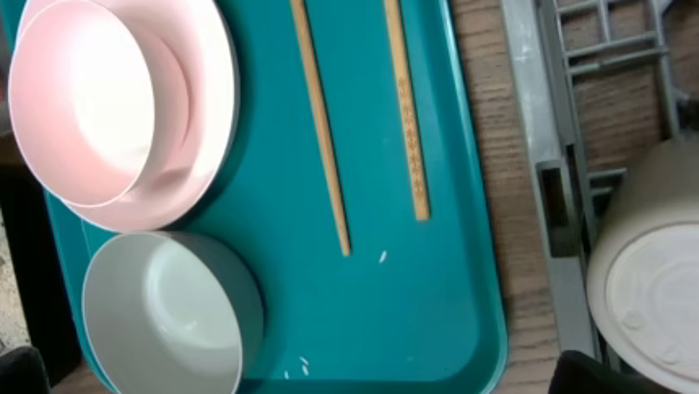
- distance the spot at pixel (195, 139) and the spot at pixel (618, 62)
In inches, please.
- It's about 8.6 in.
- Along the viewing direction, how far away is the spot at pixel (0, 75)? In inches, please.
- Maybe 14.1 in.
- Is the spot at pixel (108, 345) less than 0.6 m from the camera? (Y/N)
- Y
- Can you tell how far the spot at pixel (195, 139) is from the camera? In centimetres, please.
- Around 30.7 cm.
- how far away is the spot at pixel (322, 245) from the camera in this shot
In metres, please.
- It's about 0.304 m away.
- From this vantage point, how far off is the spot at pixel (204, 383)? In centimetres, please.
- Around 33.2 cm.
